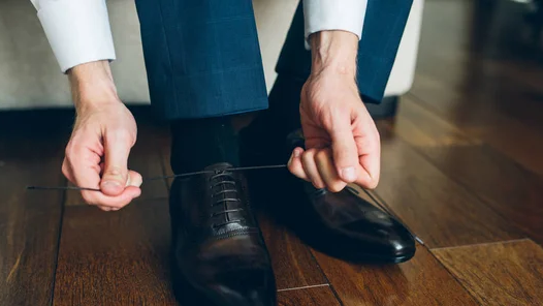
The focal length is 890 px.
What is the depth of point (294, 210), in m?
1.083
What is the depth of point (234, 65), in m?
0.942
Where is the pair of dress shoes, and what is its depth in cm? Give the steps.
Location: (241, 247)
Opposite edges: (172, 259), (400, 222)
Size in pixels = √((400 - 172)² + (259 - 222)²) = 231 px
Physical size ≈ 25.0 cm
Distance = focal length · physical size / size in pixels = 890 · 25.0 / 231 = 96.3 cm
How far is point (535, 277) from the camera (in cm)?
100.4
